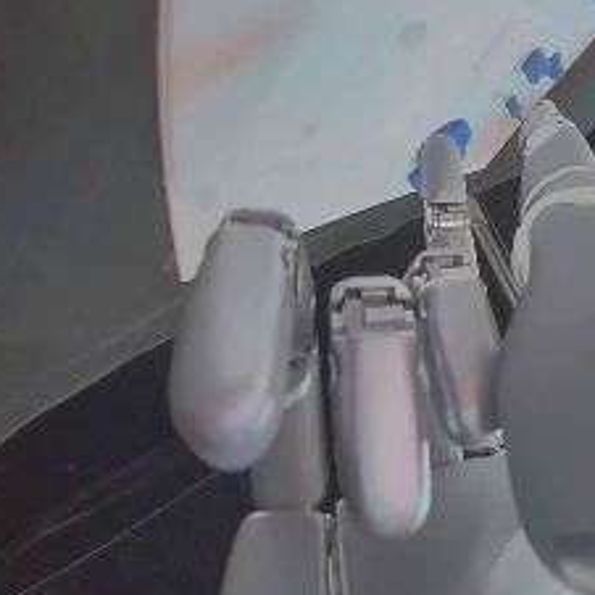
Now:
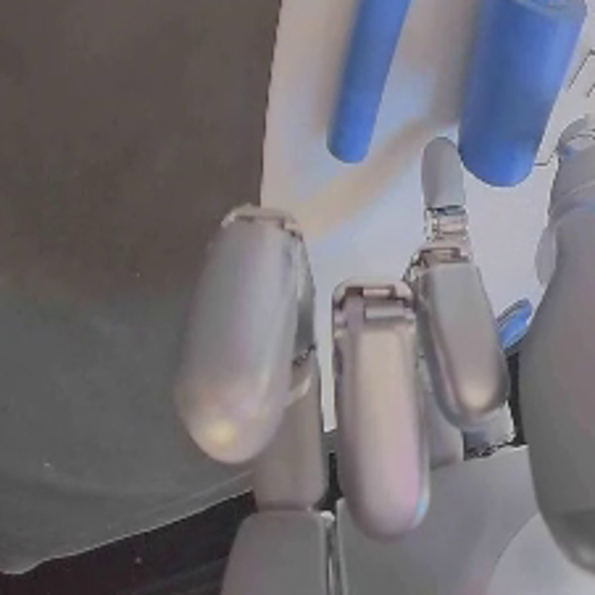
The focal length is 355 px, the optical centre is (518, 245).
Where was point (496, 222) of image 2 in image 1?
out of view
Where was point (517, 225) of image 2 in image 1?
out of view
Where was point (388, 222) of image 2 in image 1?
out of view
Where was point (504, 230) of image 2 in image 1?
out of view
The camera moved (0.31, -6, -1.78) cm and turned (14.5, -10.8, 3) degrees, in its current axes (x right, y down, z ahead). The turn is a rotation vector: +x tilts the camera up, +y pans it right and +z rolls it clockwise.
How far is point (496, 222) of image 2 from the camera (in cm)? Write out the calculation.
Match in image 1: out of view, so can't triangulate
Estimated depth ≈ 22.2 cm
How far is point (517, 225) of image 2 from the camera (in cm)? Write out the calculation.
Match in image 1: out of view, so can't triangulate
Estimated depth ≈ 24.2 cm
